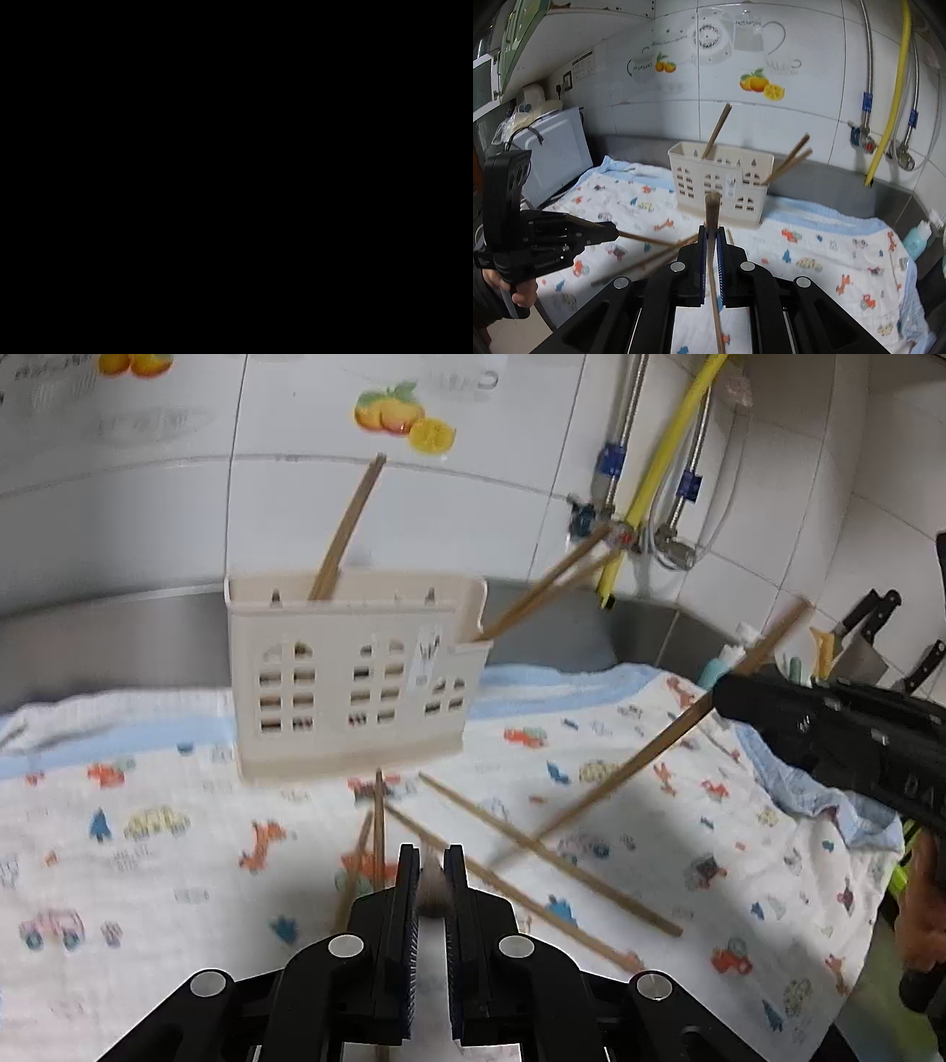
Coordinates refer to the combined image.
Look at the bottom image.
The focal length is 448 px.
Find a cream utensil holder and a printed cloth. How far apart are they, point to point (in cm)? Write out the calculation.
Cream utensil holder: at (356, 690), depth: about 29.9 cm
Printed cloth: at (66, 857), depth: about 22.0 cm
Gap in the image plane: about 22.7 cm
Depth gap = 29.9 - 22.0 = 7.9 cm
Straight-line distance = sqrt(gap in the image plane^2 + depth gap^2) = sqrt(22.7^2 + 7.9^2) = 24.0 cm
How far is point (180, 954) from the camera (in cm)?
20.1
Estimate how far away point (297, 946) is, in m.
0.226
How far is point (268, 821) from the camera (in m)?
0.293
